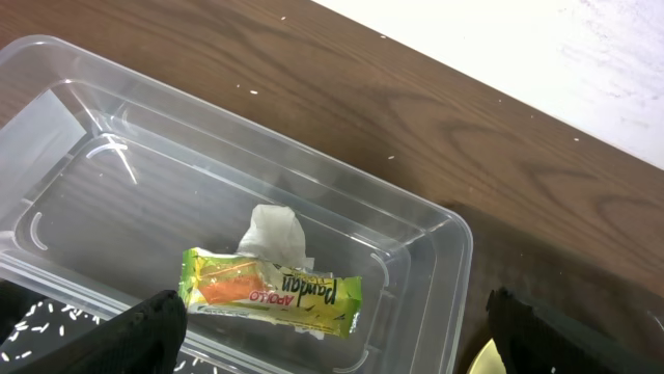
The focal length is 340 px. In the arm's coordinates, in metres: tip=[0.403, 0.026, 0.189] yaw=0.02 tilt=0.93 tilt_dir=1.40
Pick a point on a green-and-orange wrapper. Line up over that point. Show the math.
Green-and-orange wrapper: pixel (233, 285)
Going straight down, the gripper lands at: (273, 333)
Offset right in the image ≈ -0.033 m
Offset up in the image ≈ 0.031 m
Image right, in the arm's axes = (cos(yaw), sin(yaw)) = (cos(0.02), sin(0.02)) = (1.000, 0.020)
Image up, in the arm's axes = (-sin(yaw), cos(yaw)) = (-0.020, 1.000)
Move = offset right · image right + offset up · image up = -0.033 · (1.000, 0.020) + 0.031 · (-0.020, 1.000) = (-0.034, 0.030) m
Goal = tip + move = (0.403, 0.026) + (-0.034, 0.030) = (0.369, 0.056) m
Length of the move = √((-0.034)² + 0.030²) = 0.045 m
Lined up already (within 0.02 m)? 0.045 ≥ 0.02, so no
